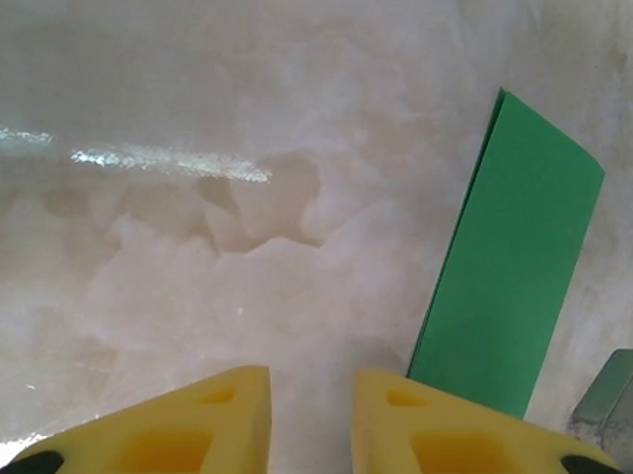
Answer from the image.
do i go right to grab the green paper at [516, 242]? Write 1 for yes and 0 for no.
1
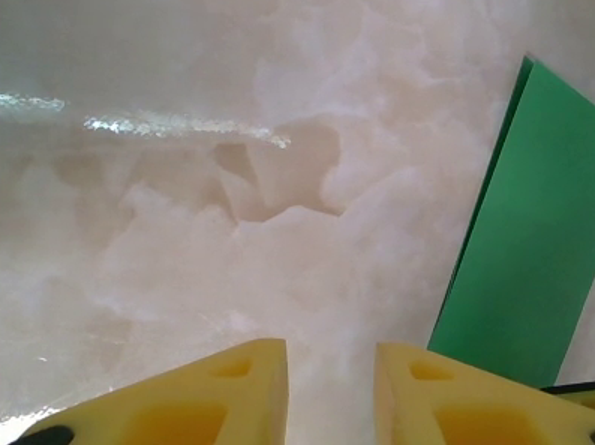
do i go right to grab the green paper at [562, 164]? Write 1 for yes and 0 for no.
1
